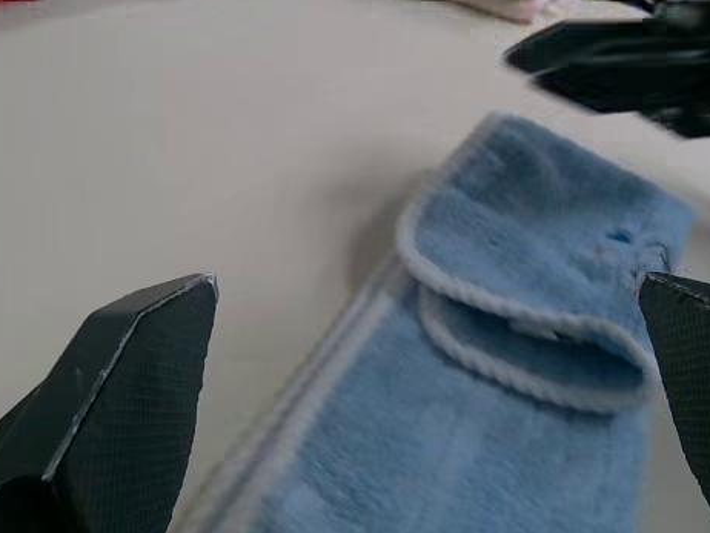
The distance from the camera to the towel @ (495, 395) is 219 mm.
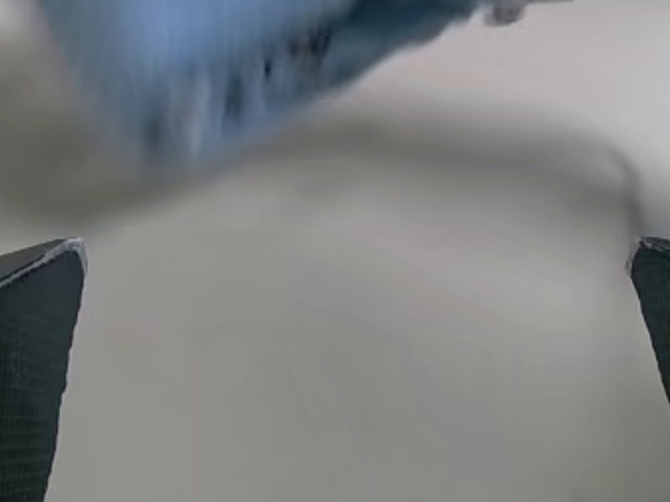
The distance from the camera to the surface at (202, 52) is 221 mm.
